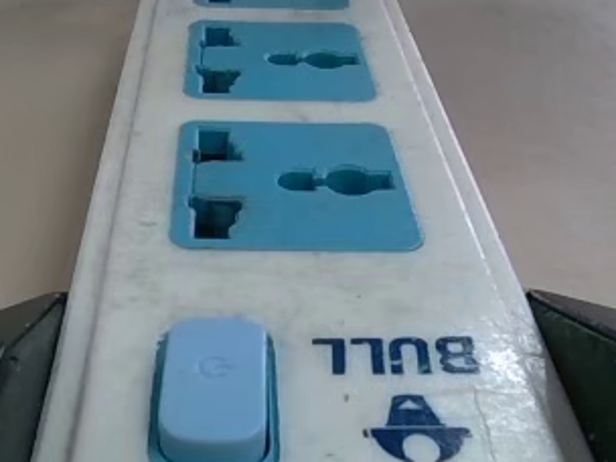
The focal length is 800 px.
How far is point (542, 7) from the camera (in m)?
0.263
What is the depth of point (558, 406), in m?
0.082
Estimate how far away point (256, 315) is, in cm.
9.3
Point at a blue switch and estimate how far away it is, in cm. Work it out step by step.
Location: (215, 394)
Endpoints: (150, 396), (276, 396)
Apparent size = 276 - 150 = 126 px
Actual size ~ 1.3 cm
Depth = focal length * actual size / apparent size = 800 * 1.3 / 126 = 8.3 cm
